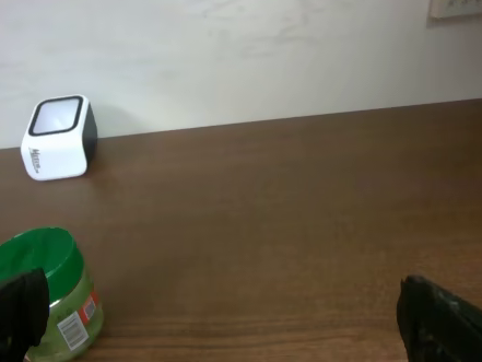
> Hit the black barcode seen at (89, 311) from its left side, as seen in the image: would it move toward the picture's middle?
yes
> Tearing strips off a print of this image starting at its top, which of the small round green-lidded jar seen at (43, 248) or the small barcode label seen at (71, 328) is torn away first?
the small round green-lidded jar
> For a person standing where the camera is and facing the same way, which hand, left or right, is farther from the small barcode label seen at (71, 328)?
right
> With y measured upward from the image's bottom edge, is the y of the small round green-lidded jar seen at (43, 248) less than the y of the black barcode seen at (89, 311)?
no
